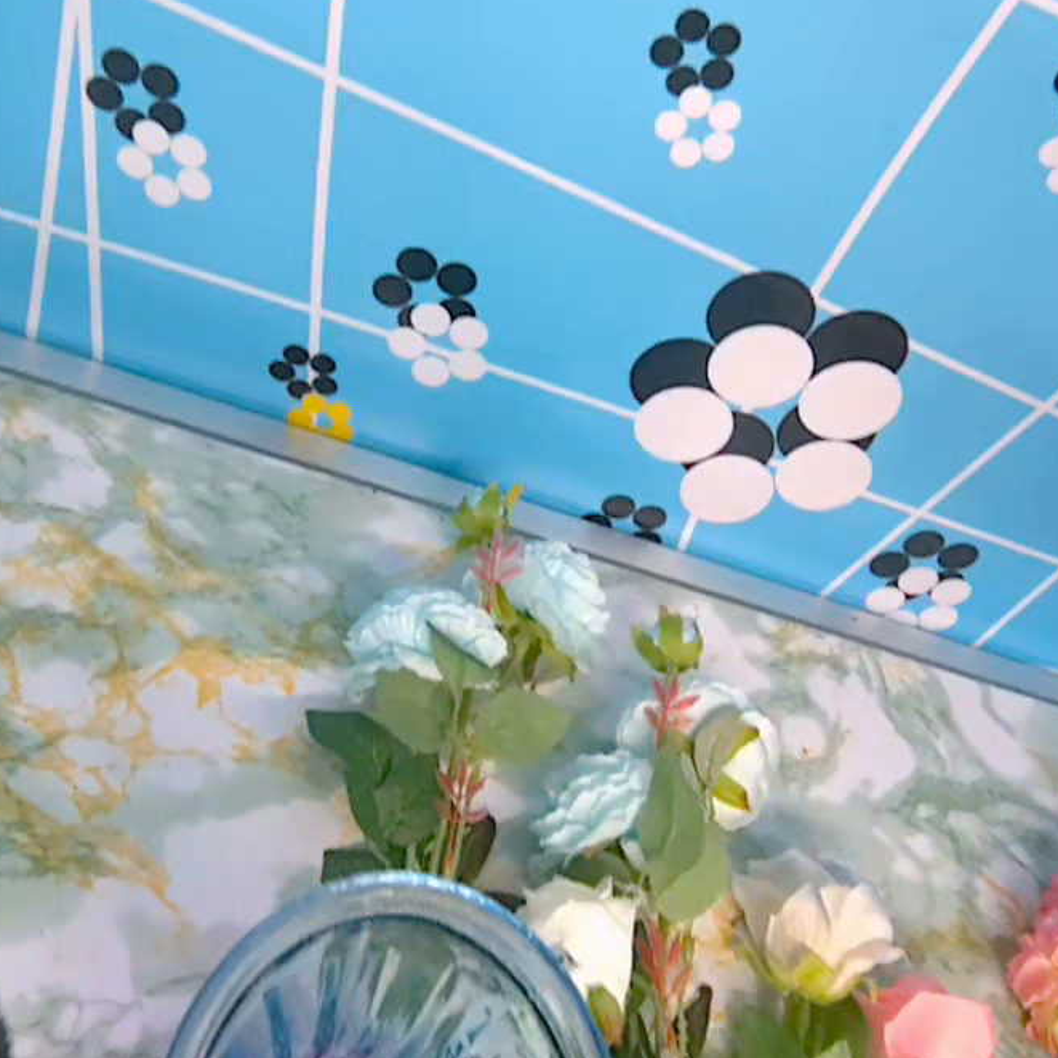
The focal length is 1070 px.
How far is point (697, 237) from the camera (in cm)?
52.5
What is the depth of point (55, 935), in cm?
41.1
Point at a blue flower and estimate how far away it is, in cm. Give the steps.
Position in the image: (596, 799)
Edge pixels: (569, 853), (623, 751)
Size in pixels = √((623 − 569)² + (853 − 751)²) = 115 px
True size ≈ 4.9 cm
Depth = focal length × true size / size in pixels = 1070 × 4.9 / 115 = 45.6 cm
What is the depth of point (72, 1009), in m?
0.399
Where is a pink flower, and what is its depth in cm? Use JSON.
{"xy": [927, 1026], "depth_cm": 47.6}
